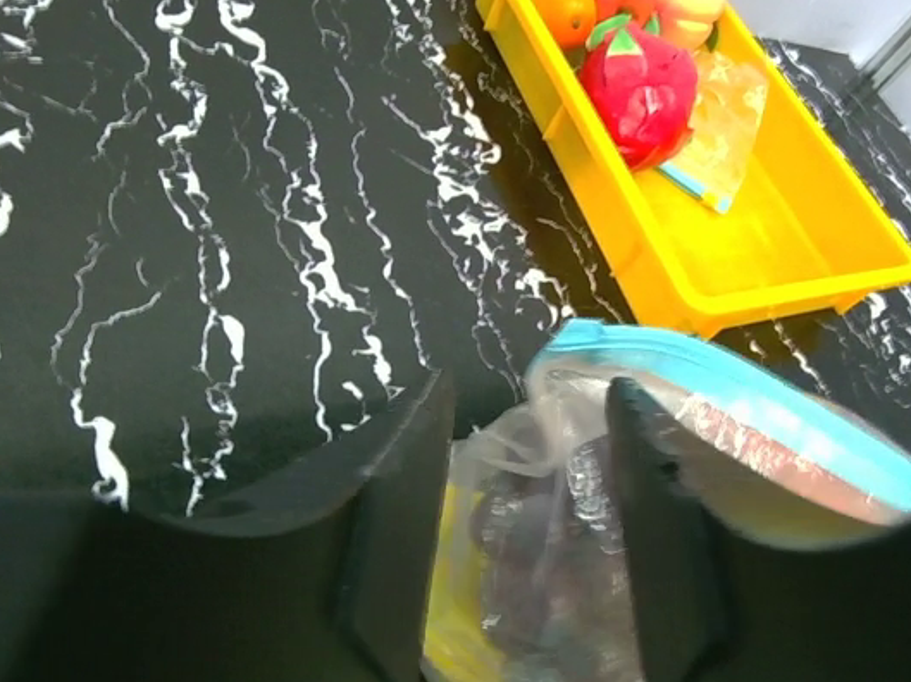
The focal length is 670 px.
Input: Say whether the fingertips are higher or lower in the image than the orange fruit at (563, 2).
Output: lower
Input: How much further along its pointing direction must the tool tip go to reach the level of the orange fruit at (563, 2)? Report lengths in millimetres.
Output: 408 millimetres
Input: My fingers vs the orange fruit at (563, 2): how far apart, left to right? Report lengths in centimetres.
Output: right 1.8 centimetres
